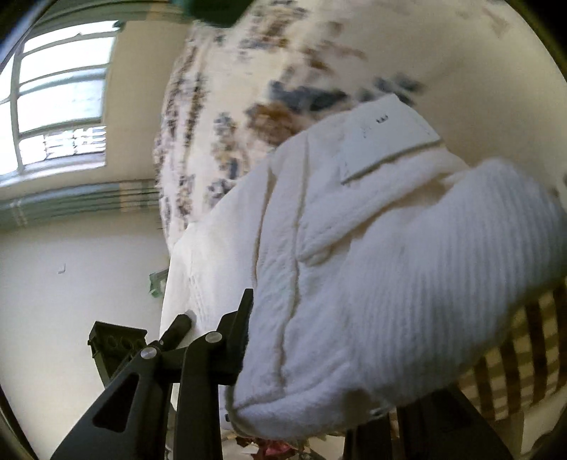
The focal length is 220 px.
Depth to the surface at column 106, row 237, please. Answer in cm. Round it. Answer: about 192 cm
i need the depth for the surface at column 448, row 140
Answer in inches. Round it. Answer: about 5 in
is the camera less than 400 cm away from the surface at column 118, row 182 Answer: yep
